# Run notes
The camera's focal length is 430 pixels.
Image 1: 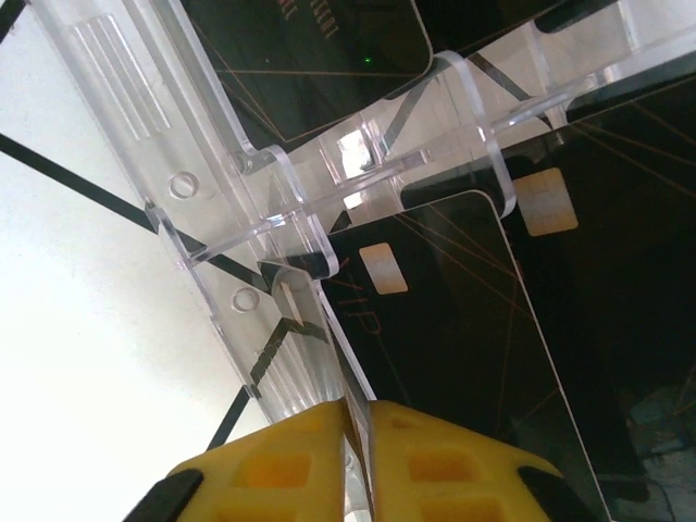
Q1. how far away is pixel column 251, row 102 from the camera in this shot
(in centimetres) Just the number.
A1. 8.7

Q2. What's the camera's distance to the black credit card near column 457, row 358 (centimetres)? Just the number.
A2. 8.5

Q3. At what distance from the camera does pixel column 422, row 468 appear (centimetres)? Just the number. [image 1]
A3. 7.1

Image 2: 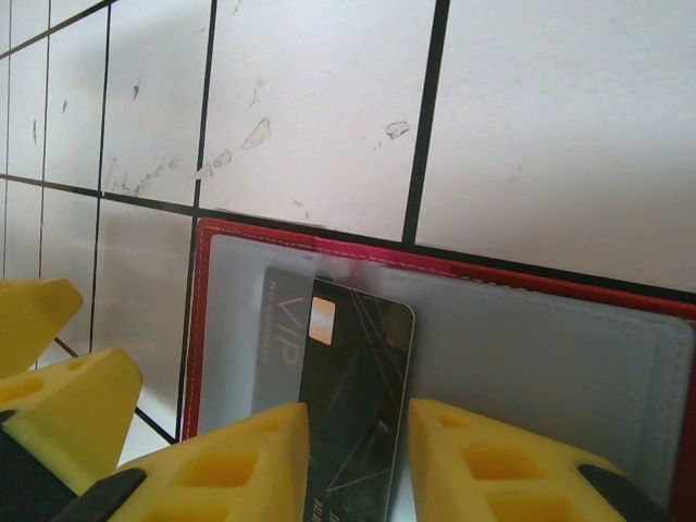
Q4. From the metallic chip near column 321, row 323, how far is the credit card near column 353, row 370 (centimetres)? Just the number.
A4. 1.7

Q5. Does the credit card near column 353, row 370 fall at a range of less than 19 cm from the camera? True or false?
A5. true

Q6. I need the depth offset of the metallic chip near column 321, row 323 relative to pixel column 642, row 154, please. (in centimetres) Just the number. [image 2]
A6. 4.6

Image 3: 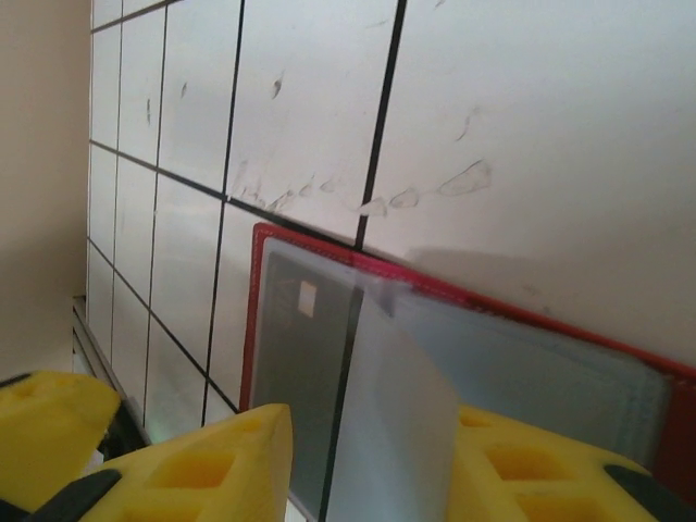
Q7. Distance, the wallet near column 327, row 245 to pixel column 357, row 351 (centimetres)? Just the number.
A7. 3.9

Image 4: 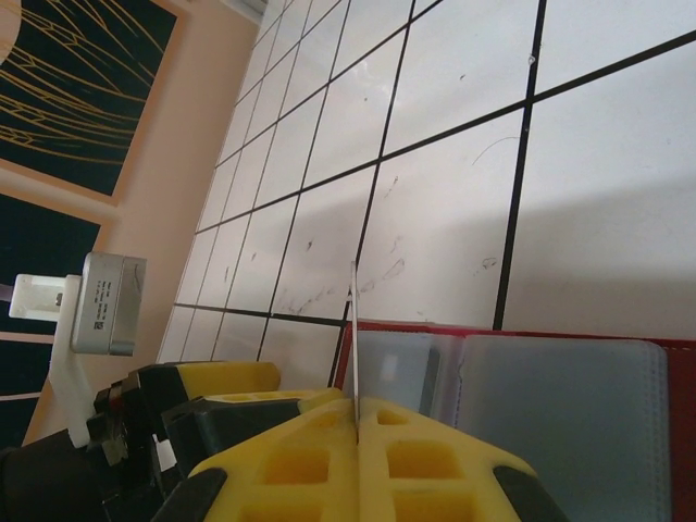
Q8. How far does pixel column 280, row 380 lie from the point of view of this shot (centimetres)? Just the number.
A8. 27.9

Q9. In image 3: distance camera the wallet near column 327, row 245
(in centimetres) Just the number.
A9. 15.0

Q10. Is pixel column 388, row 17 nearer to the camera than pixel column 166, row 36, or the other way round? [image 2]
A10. pixel column 388, row 17

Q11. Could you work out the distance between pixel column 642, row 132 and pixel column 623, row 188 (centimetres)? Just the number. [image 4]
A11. 1.9

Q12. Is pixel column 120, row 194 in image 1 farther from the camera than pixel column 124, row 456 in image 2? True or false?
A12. false

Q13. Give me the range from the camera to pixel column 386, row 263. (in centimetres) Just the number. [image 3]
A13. 13.0

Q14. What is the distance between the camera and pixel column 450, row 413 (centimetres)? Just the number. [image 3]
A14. 8.1

